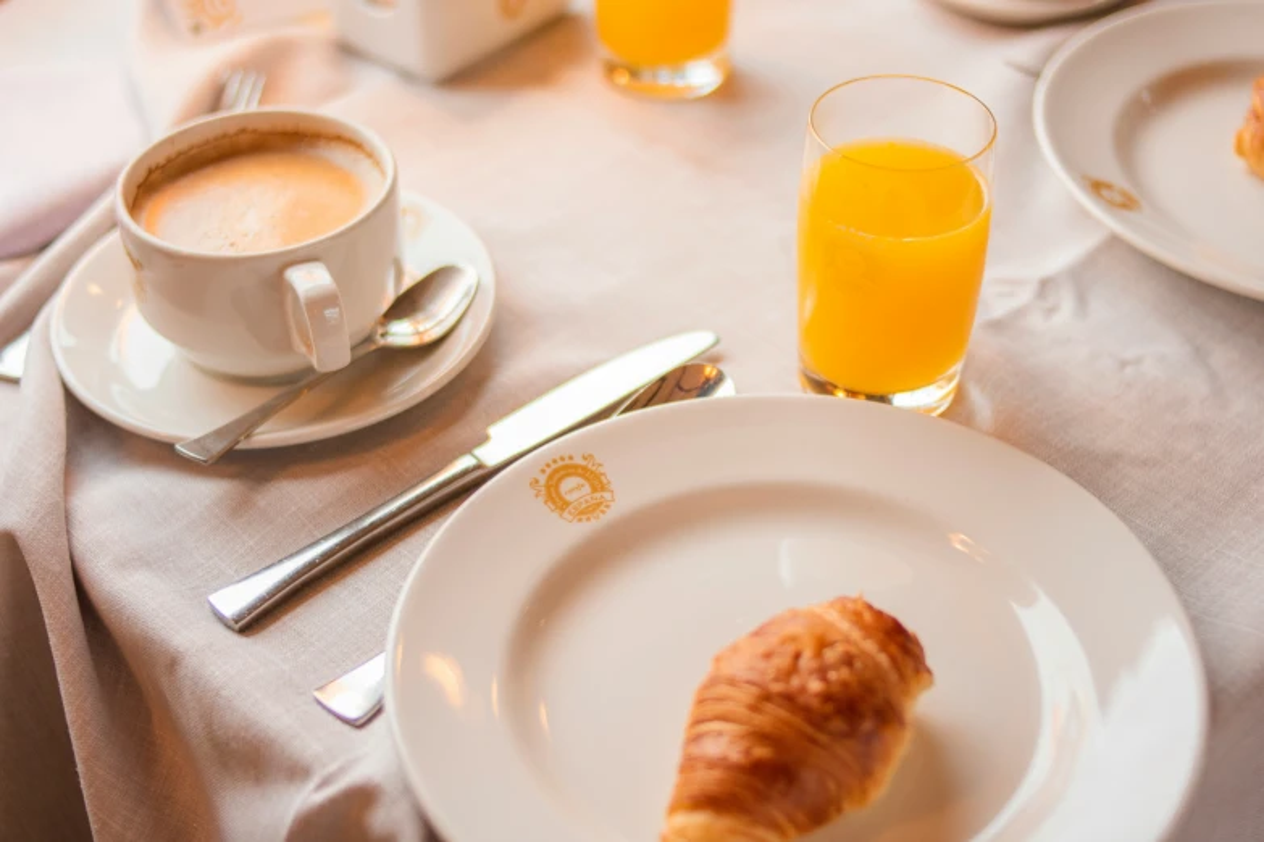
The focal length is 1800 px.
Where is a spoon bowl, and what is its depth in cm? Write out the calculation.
Pixel: (428, 308)
Edges: (376, 345), (477, 273)
Size in the image = sqrt((477 - 376)^2 + (345 - 273)^2) = 124 px
True size: about 4.2 cm
Depth = focal length * true size / size in the image = 1800 * 4.2 / 124 = 61.0 cm
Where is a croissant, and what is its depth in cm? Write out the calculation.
Pixel: (796, 723)
Edges: (664, 839), (903, 626)
Size in the image = sqrt((903 - 664)^2 + (839 - 626)^2) = 320 px
True size: about 8.3 cm
Depth = focal length * true size / size in the image = 1800 * 8.3 / 320 = 46.7 cm
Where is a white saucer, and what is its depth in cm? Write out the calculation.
Pixel: (204, 399)
Edges: (62, 370), (488, 328)
Size in the image = sqrt((488 - 62)^2 + (370 - 328)^2) = 428 px
True size: about 14.4 cm
Depth = focal length * true size / size in the image = 1800 * 14.4 / 428 = 60.6 cm
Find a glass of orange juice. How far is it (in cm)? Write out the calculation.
Pixel: (893, 237)
Edges: (877, 399), (906, 76)
Size in the image = sqrt((906 - 877)^2 + (399 - 76)^2) = 324 px
True size: about 10.4 cm
Depth = focal length * true size / size in the image = 1800 * 10.4 / 324 = 57.8 cm
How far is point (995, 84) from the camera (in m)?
0.77
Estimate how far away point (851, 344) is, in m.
0.59
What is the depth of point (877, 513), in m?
0.55
